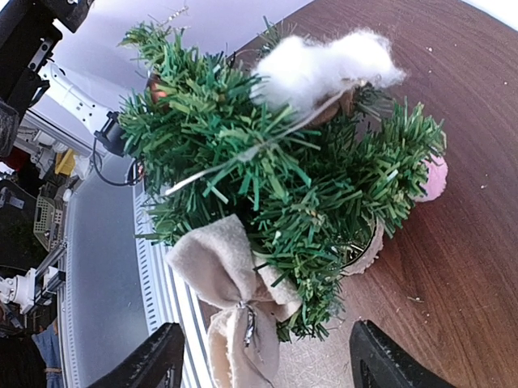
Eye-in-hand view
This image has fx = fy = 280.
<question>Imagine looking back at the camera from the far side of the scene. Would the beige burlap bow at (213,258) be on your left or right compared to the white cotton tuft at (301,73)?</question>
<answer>Right</answer>
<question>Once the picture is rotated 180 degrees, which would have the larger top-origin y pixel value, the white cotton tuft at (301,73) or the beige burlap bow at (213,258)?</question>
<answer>The white cotton tuft</answer>
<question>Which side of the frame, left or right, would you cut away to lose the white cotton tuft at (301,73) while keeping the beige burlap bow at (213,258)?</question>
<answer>Right</answer>
